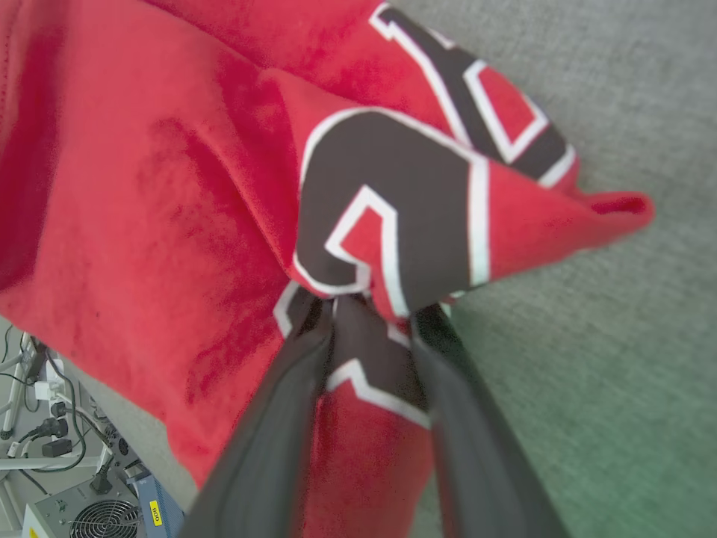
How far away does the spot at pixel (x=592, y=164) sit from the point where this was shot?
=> Approximately 2.9 inches.
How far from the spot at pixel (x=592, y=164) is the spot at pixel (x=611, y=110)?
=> Approximately 0.4 inches.
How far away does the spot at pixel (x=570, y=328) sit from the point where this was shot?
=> Approximately 3.1 inches.
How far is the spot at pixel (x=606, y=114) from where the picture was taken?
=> Approximately 2.8 inches.
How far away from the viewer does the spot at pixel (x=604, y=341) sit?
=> Approximately 2.9 inches.
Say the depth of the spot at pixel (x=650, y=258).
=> Approximately 2.7 inches.
